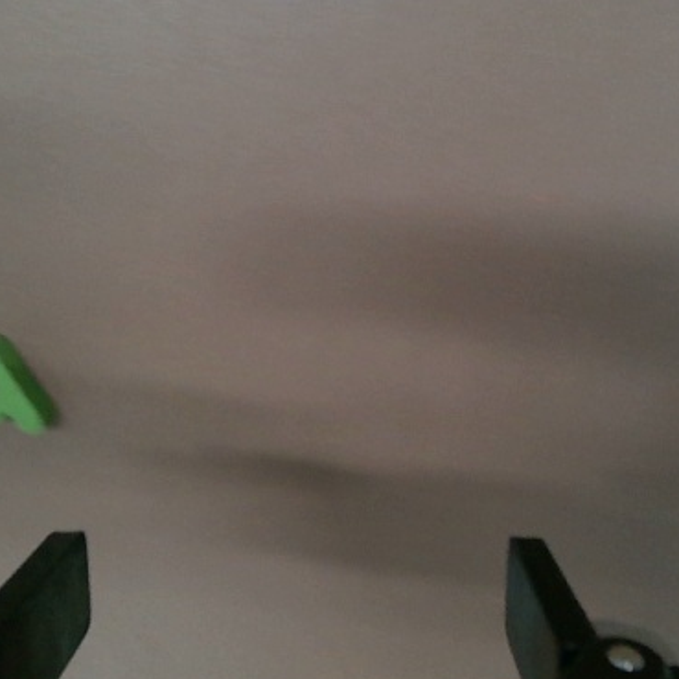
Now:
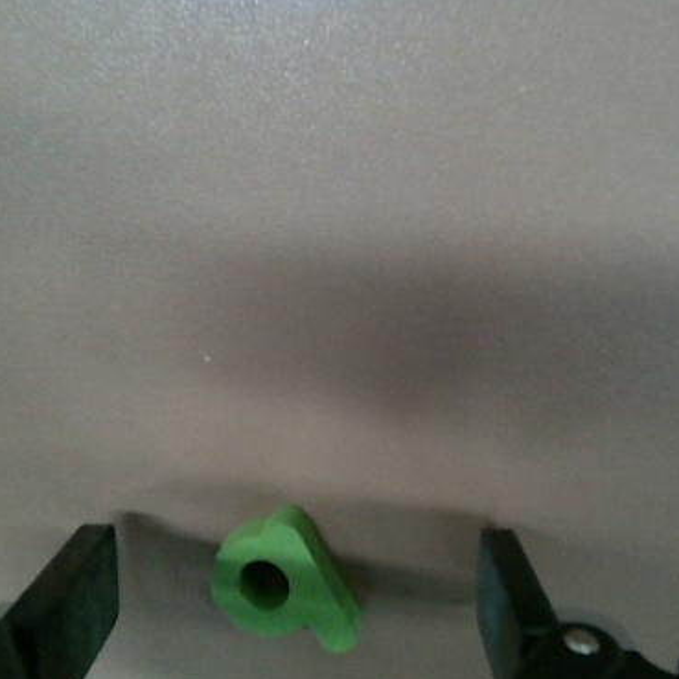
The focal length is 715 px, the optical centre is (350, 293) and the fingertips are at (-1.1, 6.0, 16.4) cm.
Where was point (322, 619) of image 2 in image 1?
[20, 411]
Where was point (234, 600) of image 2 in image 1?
out of view
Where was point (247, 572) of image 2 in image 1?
out of view
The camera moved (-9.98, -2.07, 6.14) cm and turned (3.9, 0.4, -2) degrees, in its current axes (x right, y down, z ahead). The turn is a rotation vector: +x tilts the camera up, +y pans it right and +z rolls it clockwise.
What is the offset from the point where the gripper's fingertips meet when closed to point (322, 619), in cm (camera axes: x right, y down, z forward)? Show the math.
Same point in image 1: (20, 411)
Lens distortion: small
With the camera's turn undone = (20, 411) rotated by (-3.9, -0.4, 2) degrees = (5, 450)
Parallax in x = 5 - 322 = -317 px
Pixels from centre = 5 - 350 = -345 px
Depth = (focal length · move right - pixels from centre · move ahead) / parallax = (715 · (-9.98) - (-345) · 6.14) / (-317) = (-7135.7 - (-2118.3)) / (-317) = -5017.4 / (-317) = 15.8 cm
Right of the camera = (x - centre x) · depth / focal length = (322 - 350) · 15.8 / 715 = -0.6 cm
Down from the camera = (y - centre y) · depth / focal length = (619 - 293) · 15.8 / 715 = 7.2 cm
From the fingertips = (right, down, depth) - fingertips = (-0.6, 7.2, 15.8) - (-1.1, 6.0, 16.4) = (0.5, 1.2, -0.6) cm
Would closing now pinch that exact spot? maybe
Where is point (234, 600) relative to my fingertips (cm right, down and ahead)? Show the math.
Same point in image 1: out of view, so can't triangulate
Estimated depth ≈ 15.1 cm
Right of the camera = (x - centre x) · depth / focal length = (234 - 350) · 15.1 / 715 = -2.4 cm
Down from the camera = (y - centre y) · depth / focal length = (600 - 293) · 15.1 / 715 = 6.5 cm
From the fingertips = (right, down, depth) - fingertips = (-2.4, 6.5, 15.1) - (-1.1, 6.0, 16.4) = (-1.3, 0.5, -1.3) cm
Would closing now pinch that exact spot? yes
